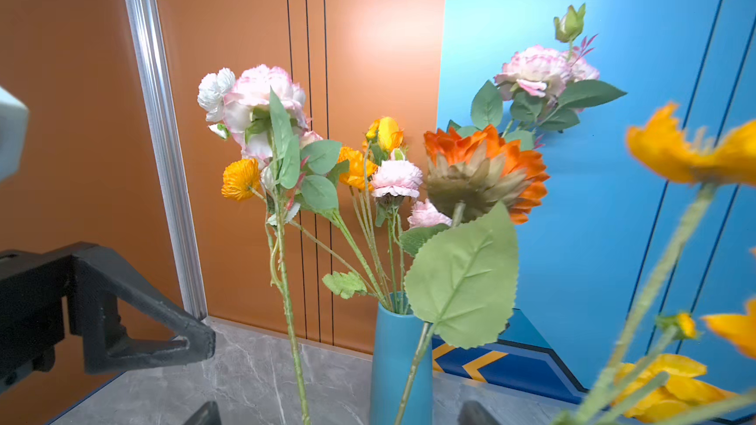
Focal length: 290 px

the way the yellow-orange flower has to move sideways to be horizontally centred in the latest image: left.
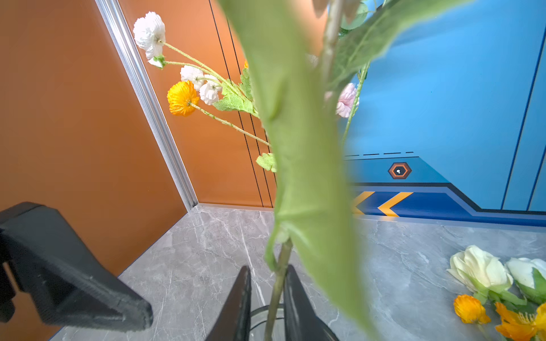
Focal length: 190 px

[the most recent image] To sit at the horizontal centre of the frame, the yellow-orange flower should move right.
